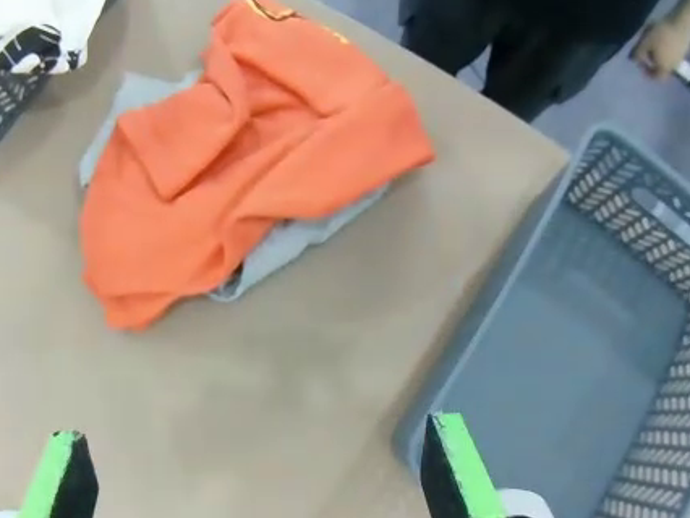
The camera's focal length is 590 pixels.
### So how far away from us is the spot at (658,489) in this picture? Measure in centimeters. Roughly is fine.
Roughly 41 centimeters.

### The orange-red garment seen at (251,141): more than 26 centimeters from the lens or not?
Yes.

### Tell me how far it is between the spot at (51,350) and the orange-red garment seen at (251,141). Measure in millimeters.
About 246 millimeters.

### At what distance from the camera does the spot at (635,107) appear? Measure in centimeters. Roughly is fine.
163 centimeters from the camera.

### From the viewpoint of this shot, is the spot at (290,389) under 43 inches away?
Yes.

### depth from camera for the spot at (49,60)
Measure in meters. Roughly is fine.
Roughly 0.44 meters.

